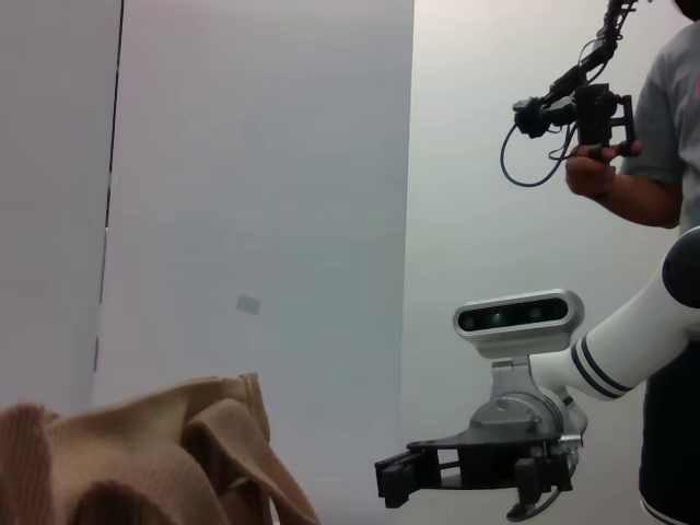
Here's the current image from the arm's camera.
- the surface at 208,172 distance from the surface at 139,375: 287 mm
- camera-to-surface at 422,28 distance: 2280 mm
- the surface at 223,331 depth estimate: 888 mm
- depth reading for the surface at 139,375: 888 mm
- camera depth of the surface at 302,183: 896 mm
